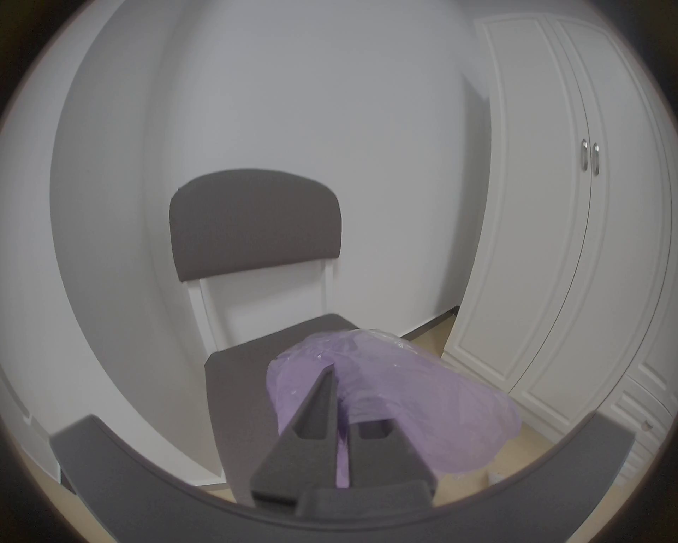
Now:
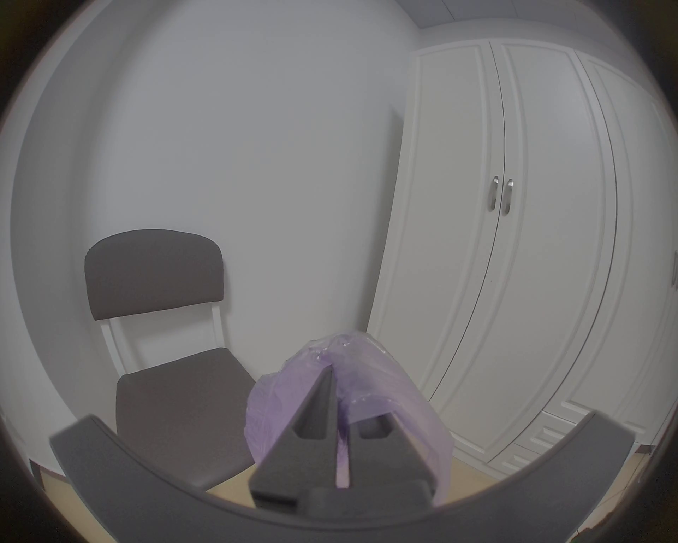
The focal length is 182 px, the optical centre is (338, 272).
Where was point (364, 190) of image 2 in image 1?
[452, 153]
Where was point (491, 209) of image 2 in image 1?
[584, 170]
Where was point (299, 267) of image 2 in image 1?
[402, 229]
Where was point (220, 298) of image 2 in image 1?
[336, 254]
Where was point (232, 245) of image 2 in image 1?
[346, 199]
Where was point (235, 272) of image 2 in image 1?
[347, 228]
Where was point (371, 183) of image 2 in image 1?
[456, 146]
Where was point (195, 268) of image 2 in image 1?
[315, 217]
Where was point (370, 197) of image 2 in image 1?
[457, 161]
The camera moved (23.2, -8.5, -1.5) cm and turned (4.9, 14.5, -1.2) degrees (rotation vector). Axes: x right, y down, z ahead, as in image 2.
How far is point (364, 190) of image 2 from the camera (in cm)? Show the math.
In image 1: (452, 153)
Lens distortion: too large to triangulate
Estimated depth ≈ 86.5 cm
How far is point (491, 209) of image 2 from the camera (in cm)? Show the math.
In image 1: (584, 170)
Lens distortion: too large to triangulate
Estimated depth ≈ 44.4 cm
